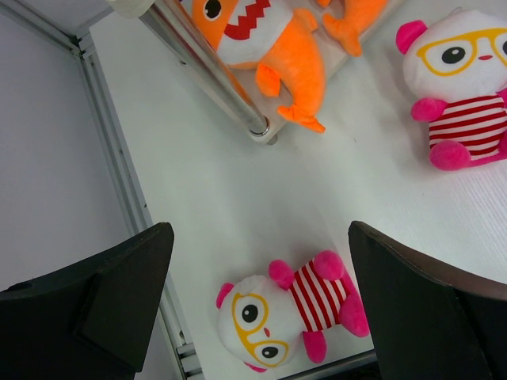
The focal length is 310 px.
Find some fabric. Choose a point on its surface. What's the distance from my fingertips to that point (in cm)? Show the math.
Where the fingertips would meet: at (259, 230), depth ≈ 14.9 cm
Fabric: at (319, 297), depth ≈ 37.8 cm
Ahead = object depth - fingertip depth = 37.8 - 14.9 = 22.9 cm
Right of the fingertips ≈ 7.5 cm
Down from the fingertips ≈ 11.2 cm
Distance = √(ahead² + right² + down²) = √(22.9² + 7.5² + 11.2²) = 26.6 cm
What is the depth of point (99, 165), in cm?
56.7
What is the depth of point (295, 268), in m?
0.451
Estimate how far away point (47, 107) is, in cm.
51.0
